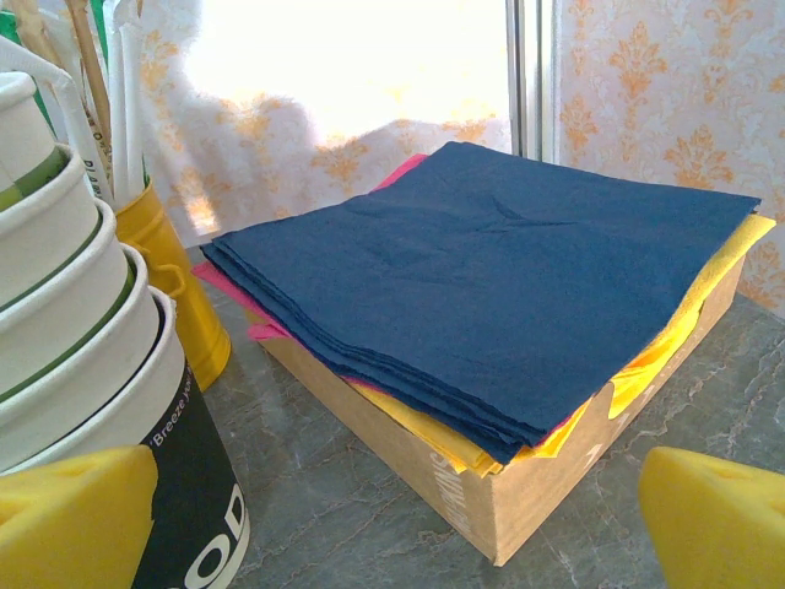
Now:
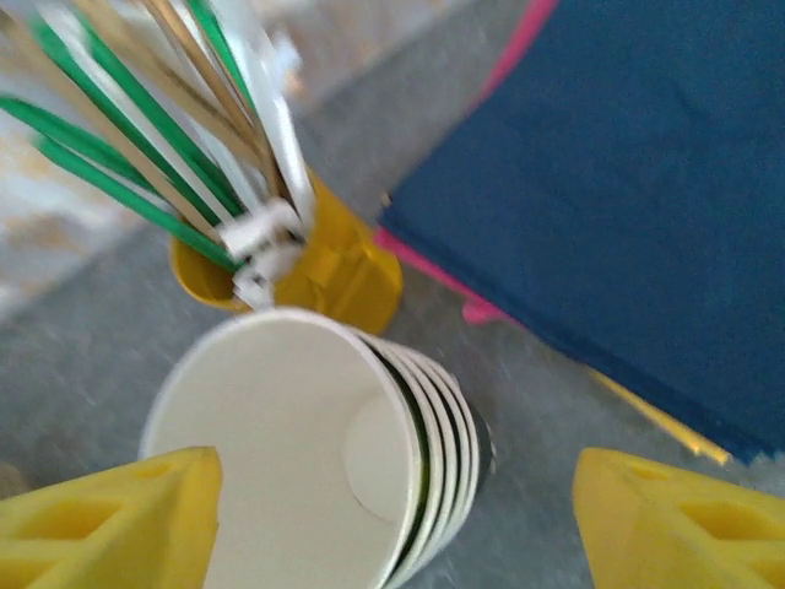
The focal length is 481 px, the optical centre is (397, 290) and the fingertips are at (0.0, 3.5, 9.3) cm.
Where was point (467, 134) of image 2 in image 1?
[319, 214]
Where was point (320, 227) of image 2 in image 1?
[132, 213]
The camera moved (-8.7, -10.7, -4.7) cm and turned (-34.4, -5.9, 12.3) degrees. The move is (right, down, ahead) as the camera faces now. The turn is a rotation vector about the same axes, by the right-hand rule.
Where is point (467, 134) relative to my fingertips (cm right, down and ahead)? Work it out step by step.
Same point in image 1: (319, 214)
Lens distortion: small
Without the rotation = (319, 214) rotated by (34.4, 5.9, -12.3) degrees = (296, -134)
Shift in y = -134 - 134 = -268 px
Pixels from centre = -134 - 290 = -424 px
Depth = (focal length * move down - pixels from centre * move ahead) / shift = (481 * (-10.7) - (-424) * (-4.7)) / (-268) = (-5146.7 - 1992.8) / (-268) = -7139.5 / (-268) = 26.6 cm
Right of the camera = (x - centre x) * depth / focal length = (467 - 397) * 26.6 / 481 = 3.9 cm
Down from the camera = (y - centre y) * depth / focal length = (134 - 290) * 26.6 / 481 = -8.6 cm
From the fingertips = (right, down, depth) - fingertips = (3.9, -8.6, 26.6) - (0.0, 3.5, 9.3) = (3.9, -12.1, 17.3) cm
Between the fingers? no
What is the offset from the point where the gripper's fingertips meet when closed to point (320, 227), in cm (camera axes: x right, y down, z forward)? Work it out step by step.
Same point in image 1: (132, 213)
Lens distortion: small
Without the rotation = (132, 213) rotated by (34.4, 5.9, -12.3) degrees = (81, -65)
Shift in y = -65 - 227 = -292 px
Pixels from centre = -65 - 290 = -355 px
Depth = (focal length * move down - pixels from centre * move ahead) / shift = (481 * (-10.7) - (-355) * (-4.7)) / (-292) = (-5146.7 - 1668.5) / (-292) = -6815.2 / (-292) = 23.3 cm
Right of the camera = (x - centre x) * depth / focal length = (320 - 397) * 23.3 / 481 = -3.7 cm
Down from the camera = (y - centre y) * depth / focal length = (227 - 290) * 23.3 / 481 = -3.1 cm
From the fingertips = (right, down, depth) - fingertips = (-3.7, -3.1, 23.3) - (0.0, 3.5, 9.3) = (-3.7, -6.6, 14.0) cm
Between the fingers? no
